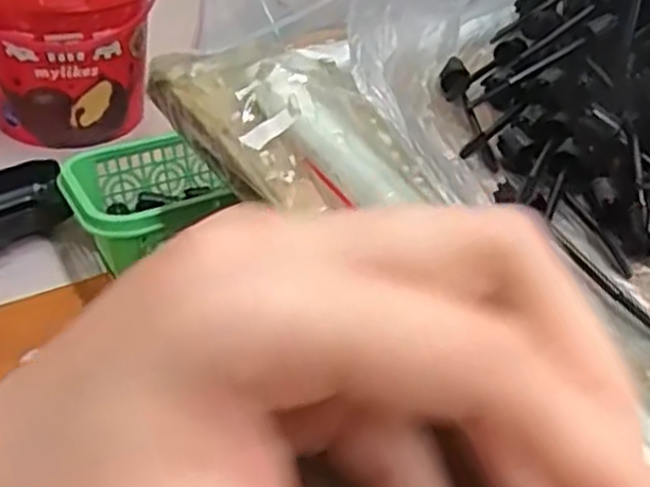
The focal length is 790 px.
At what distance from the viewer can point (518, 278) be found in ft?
0.42

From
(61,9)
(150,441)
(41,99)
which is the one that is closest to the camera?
(150,441)

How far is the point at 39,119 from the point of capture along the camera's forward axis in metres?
0.56

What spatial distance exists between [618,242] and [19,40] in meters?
0.40

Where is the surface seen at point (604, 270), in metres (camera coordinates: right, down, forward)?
(0.103, 0.010, 0.288)

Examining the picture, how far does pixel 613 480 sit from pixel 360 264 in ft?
0.15

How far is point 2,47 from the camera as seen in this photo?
1.692 feet

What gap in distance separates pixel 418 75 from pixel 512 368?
0.26 m

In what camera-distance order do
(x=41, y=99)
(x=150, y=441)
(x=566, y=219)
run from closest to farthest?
(x=150, y=441)
(x=566, y=219)
(x=41, y=99)

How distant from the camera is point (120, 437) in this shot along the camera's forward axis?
0.11 metres

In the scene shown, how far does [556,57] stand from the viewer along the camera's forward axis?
378 mm

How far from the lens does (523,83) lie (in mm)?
370

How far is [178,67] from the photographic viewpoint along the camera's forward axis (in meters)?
0.40

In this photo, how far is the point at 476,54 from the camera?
42.2 cm

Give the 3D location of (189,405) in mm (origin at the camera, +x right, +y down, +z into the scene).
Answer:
(-18, 22, 110)

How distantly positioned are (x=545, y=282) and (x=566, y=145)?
0.22 m

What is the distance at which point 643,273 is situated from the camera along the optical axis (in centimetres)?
29.2

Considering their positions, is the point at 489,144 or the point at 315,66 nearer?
the point at 489,144

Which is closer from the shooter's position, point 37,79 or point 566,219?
point 566,219

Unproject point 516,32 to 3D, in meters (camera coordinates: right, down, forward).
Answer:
(0.103, -0.114, 0.418)

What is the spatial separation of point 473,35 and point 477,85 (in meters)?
0.05

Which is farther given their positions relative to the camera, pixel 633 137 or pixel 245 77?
pixel 245 77

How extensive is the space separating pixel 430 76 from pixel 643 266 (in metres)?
0.13
